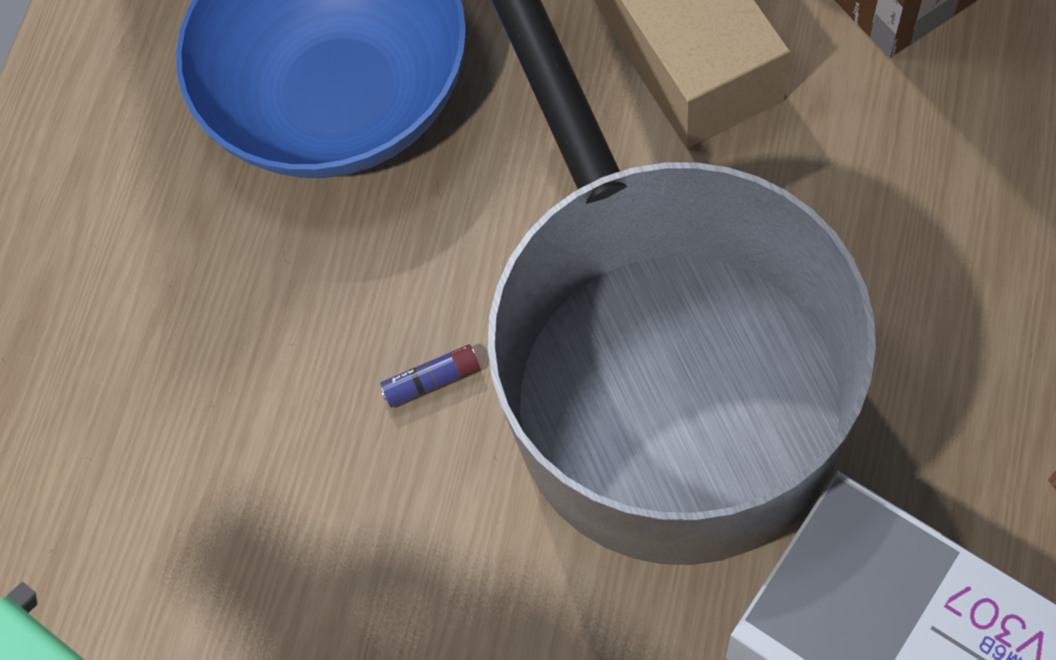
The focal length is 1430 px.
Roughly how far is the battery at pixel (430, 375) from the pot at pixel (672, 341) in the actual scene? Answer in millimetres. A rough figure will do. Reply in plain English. roughly 124 mm
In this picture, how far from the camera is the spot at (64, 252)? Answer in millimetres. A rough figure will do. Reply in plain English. Its depth is about 784 mm.
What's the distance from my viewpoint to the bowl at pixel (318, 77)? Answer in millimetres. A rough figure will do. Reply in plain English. 807 mm, roughly.
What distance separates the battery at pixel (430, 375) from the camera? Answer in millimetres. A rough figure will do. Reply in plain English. 722 mm, roughly.
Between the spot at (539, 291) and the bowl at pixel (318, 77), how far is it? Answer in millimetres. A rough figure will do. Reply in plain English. Estimated: 203 mm.
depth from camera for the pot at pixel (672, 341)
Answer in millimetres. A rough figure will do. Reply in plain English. About 728 mm from the camera.
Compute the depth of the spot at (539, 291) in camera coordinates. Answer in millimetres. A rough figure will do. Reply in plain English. Roughly 704 mm.
